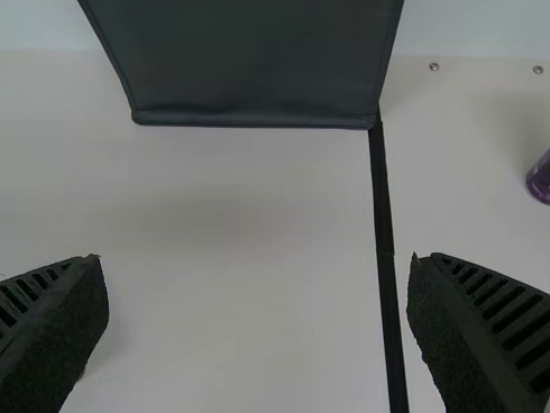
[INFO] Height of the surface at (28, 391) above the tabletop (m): 0.349
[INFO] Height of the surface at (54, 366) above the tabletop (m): 0.341
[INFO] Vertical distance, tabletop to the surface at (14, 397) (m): 0.353
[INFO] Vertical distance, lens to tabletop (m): 0.432
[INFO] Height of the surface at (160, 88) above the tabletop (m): 0.054
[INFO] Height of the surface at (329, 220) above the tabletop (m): 0.000
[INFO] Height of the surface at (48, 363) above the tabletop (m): 0.344
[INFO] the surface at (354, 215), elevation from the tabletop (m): 0.000
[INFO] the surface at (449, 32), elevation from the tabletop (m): 0.033
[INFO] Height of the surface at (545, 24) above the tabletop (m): 0.050
